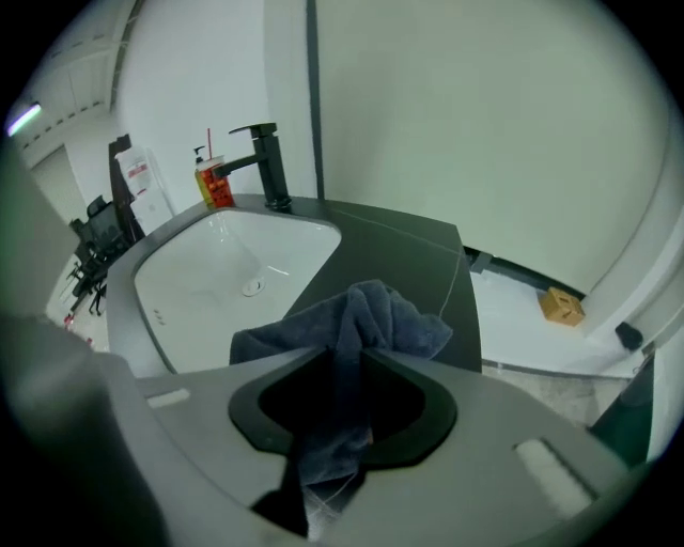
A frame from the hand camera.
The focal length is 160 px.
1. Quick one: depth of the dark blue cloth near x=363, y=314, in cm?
10.2 cm
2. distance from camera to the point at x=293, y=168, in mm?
468 mm
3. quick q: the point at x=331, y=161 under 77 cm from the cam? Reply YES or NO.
YES
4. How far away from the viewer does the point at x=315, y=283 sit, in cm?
14.9 cm
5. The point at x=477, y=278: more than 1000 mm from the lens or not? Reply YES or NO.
NO
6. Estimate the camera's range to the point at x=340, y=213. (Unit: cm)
27.3 cm
